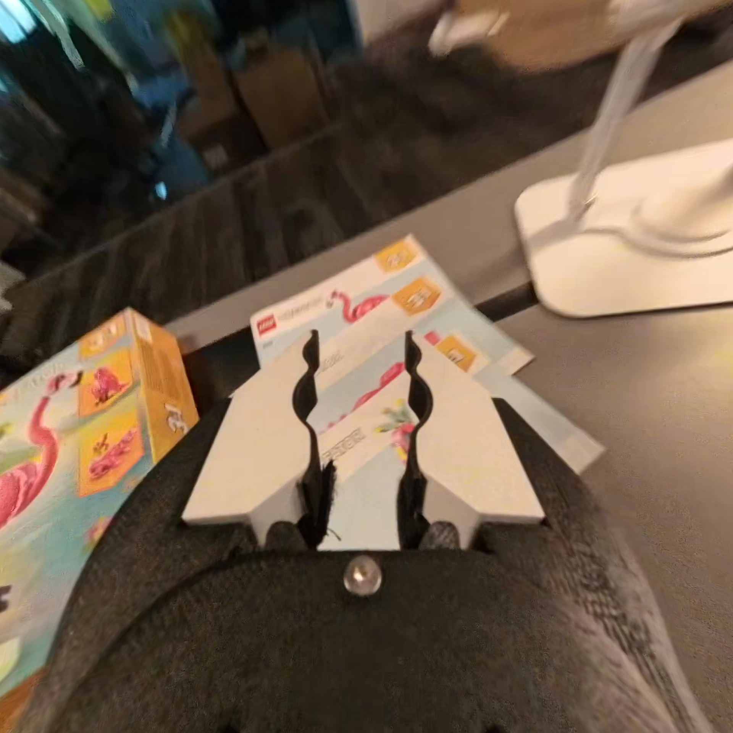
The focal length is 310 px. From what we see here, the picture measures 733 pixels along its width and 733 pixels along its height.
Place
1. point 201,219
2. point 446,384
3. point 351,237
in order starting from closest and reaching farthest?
point 446,384 < point 351,237 < point 201,219

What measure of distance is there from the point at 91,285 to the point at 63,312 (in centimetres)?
24.2

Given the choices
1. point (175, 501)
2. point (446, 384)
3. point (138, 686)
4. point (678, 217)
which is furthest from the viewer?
point (678, 217)

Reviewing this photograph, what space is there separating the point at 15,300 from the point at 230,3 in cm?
354.8

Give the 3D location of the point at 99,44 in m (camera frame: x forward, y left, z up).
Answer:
(3.484, 3.021, 3.644)

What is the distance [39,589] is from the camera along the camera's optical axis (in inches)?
7.21

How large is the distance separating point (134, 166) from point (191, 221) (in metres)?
1.387

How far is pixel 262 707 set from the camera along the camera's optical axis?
0.125 feet

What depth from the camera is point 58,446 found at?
0.785ft

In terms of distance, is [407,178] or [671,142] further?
[407,178]

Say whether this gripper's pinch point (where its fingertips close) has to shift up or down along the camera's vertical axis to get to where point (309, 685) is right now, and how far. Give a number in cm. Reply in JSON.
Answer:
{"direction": "down", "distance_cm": 5.6}

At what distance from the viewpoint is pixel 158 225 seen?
2.241m

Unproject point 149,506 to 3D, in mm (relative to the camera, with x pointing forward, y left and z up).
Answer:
(64, 45, -29)

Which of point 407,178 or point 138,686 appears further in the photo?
point 407,178

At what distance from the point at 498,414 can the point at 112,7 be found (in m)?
5.676

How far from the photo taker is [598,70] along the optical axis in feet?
5.210

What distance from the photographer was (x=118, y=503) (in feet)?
0.650

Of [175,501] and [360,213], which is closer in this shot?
[175,501]

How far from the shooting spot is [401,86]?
2176 millimetres

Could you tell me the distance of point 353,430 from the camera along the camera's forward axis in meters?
0.241

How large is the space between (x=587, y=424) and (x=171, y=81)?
16.876 ft

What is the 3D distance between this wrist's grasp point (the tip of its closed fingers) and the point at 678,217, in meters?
0.277

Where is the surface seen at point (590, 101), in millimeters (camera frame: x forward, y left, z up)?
(1482, -1077, 1276)

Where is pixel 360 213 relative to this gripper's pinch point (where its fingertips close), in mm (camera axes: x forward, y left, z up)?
(1424, 32, 769)

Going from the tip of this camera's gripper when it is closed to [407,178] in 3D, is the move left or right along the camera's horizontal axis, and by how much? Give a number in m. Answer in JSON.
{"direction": "right", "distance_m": 0.212}

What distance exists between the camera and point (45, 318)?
205.7 centimetres

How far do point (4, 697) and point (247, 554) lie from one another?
9.22 inches
